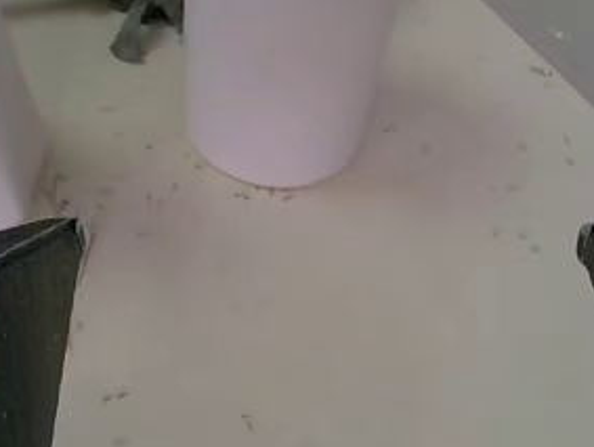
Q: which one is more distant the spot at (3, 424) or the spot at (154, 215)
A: the spot at (154, 215)
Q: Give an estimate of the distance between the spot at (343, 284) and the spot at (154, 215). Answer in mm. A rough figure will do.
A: 75 mm
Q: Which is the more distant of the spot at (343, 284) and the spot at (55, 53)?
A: the spot at (55, 53)
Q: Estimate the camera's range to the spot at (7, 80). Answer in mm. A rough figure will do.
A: 258 mm
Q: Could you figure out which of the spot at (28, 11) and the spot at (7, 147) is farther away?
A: the spot at (28, 11)
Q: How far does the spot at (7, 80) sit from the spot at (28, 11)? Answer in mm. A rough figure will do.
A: 130 mm
